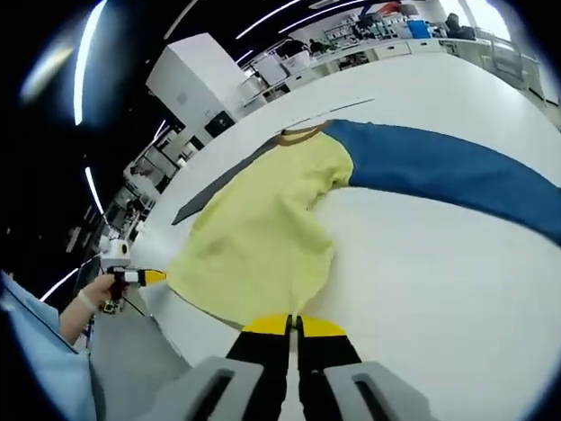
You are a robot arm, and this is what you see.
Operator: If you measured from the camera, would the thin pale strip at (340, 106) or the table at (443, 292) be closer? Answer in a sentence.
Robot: Measured from the camera, the closer of the thin pale strip at (340, 106) and the table at (443, 292) is the table.
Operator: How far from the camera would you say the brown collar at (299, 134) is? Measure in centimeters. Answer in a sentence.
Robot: Relative to the camera, the brown collar at (299, 134) sits at a depth of 39.1 cm.
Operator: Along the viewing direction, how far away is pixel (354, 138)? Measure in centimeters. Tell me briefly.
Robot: Pixel (354, 138) appears at a camera distance of 26.7 cm.
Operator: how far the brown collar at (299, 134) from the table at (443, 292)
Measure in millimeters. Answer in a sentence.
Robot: The brown collar at (299, 134) and the table at (443, 292) sit about 384 mm from each other.
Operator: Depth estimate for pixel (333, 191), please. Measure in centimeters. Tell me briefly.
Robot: In camera coordinates, pixel (333, 191) has a depth of 22.5 cm.
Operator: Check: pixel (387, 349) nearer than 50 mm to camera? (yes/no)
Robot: No.
